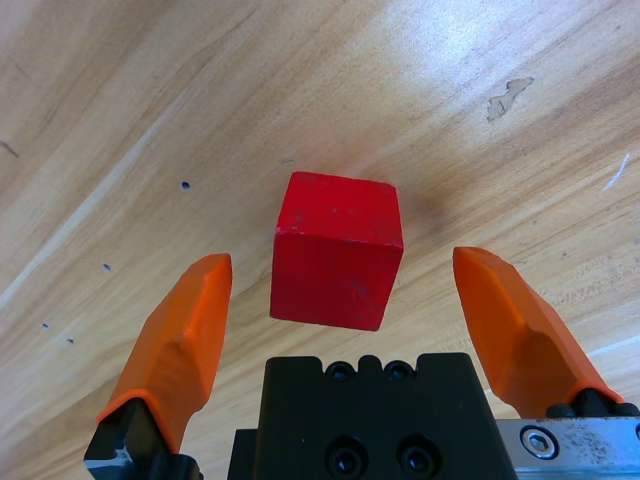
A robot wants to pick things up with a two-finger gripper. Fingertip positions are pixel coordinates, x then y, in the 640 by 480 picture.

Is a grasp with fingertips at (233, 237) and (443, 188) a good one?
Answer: Yes

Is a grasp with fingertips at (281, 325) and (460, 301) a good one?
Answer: No

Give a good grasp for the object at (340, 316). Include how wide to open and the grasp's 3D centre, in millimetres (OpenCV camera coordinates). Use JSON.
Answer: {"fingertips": [[255, 222], [414, 244]], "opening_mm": 63, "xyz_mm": [6, -4, 154]}

